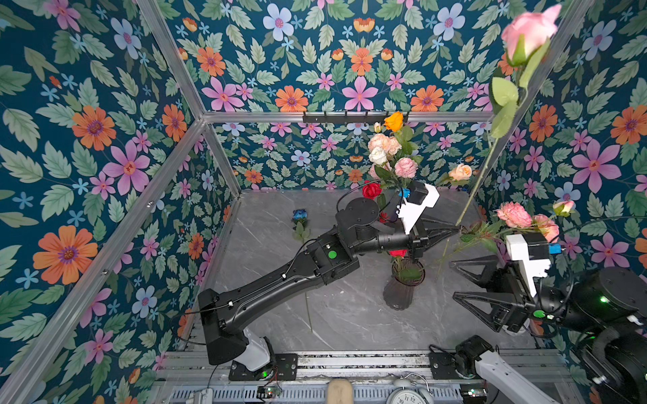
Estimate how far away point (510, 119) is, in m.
0.35
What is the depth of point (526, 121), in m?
0.92
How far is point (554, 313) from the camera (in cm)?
37.0
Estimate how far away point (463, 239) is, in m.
0.62
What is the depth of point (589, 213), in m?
0.68
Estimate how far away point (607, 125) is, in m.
0.63
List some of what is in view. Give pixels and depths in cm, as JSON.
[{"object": "cream yellow rose stem", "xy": [459, 176], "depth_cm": 68.6}, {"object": "orange yellow rose stem", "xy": [394, 121], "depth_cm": 82.3}, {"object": "peach peony flower stem", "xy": [391, 144], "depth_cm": 84.9}]
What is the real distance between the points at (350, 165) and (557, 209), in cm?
78.9
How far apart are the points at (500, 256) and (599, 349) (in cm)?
78.9
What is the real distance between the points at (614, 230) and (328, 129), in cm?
92.4
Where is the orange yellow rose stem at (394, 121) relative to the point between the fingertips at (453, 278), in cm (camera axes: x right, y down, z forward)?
-1.8, -42.0, 39.7
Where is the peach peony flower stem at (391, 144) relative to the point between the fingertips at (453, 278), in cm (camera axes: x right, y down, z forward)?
-2.2, -34.9, 42.2
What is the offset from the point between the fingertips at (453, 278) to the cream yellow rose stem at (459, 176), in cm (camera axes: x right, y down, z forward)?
13.5, -21.6, 25.9
